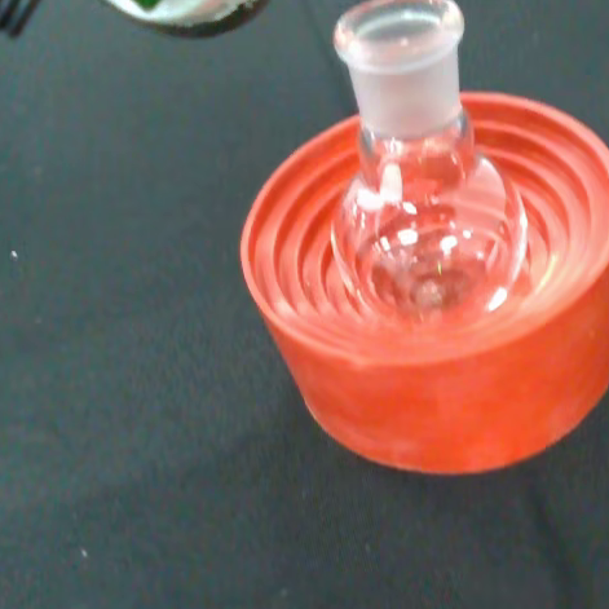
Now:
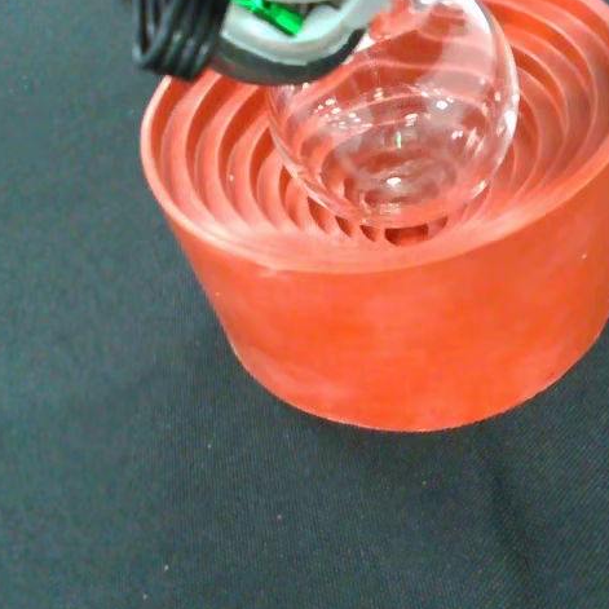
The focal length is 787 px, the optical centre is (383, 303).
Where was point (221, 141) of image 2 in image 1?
[298, 252]
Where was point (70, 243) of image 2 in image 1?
[163, 332]
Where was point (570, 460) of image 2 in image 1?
[594, 488]
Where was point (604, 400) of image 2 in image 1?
out of view
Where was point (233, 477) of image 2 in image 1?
[326, 519]
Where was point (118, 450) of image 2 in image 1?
[230, 503]
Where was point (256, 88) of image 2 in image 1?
[320, 206]
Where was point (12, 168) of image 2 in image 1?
[102, 269]
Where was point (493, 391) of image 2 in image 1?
[528, 437]
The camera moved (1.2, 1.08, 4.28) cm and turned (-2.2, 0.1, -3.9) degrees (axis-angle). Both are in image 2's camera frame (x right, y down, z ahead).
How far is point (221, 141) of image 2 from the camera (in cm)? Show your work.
Same point in image 1: (298, 252)
Lens distortion: small
With the camera's turn undone = (298, 252) rotated by (2.2, -0.1, 3.9) degrees = (301, 216)
Parallax in x = 301 - 221 = 80 px
Pixels from centre = 301 - 383 = -82 px
Depth = (focal length · move right - pixels from centre · move ahead) / parallax = (787 · 1.2 - (-82) · 4.28) / 80 = (944.4 - (-350.96)) / 80 = 1295.36 / 80 = 16.2 cm
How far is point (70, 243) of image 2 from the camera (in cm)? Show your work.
Same point in image 1: (163, 332)
Lens distortion: small
With the camera's turn undone = (163, 332) rotated by (2.2, -0.1, 3.9) degrees = (161, 287)
Parallax in x = 161 - 70 = 91 px
Pixels from centre = 161 - 383 = -222 px
Depth = (focal length · move right - pixels from centre · move ahead) / parallax = (787 · 1.2 - (-222) · 4.28) / 91 = (944.4 - (-950.16)) / 91 = 1894.56 / 91 = 20.8 cm
